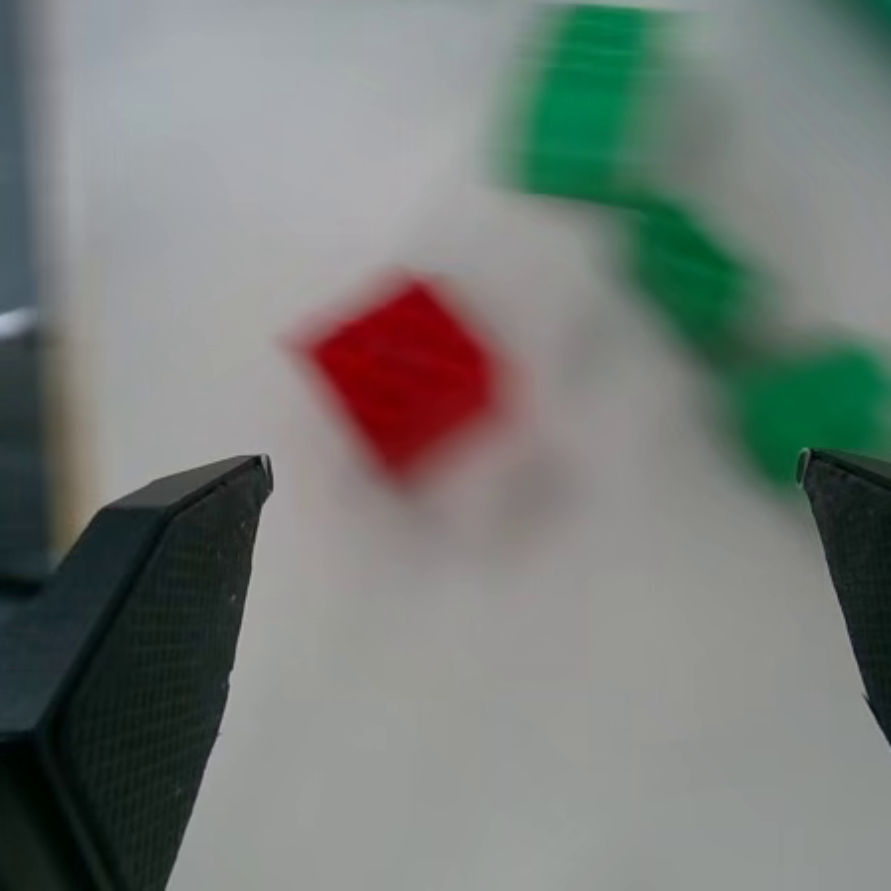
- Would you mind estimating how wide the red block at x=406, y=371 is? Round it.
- 3cm
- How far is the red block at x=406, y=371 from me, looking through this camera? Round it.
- 16cm
